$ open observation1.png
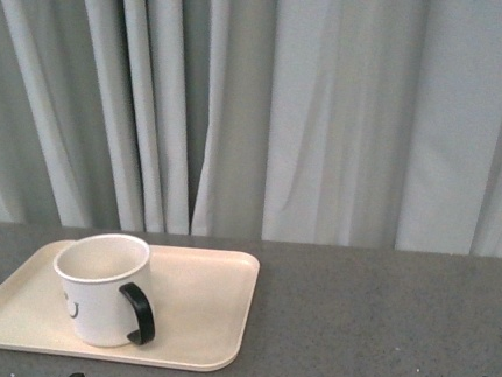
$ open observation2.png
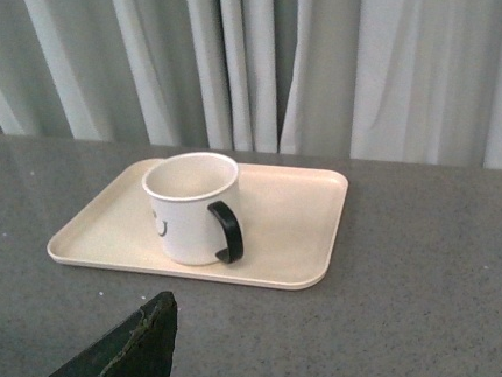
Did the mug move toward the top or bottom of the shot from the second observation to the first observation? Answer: bottom
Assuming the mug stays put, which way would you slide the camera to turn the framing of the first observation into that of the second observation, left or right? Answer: left
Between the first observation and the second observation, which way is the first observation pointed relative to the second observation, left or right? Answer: right
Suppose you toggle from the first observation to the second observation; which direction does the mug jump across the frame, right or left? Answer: right
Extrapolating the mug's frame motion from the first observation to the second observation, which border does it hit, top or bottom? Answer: top
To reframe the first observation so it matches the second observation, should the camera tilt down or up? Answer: down
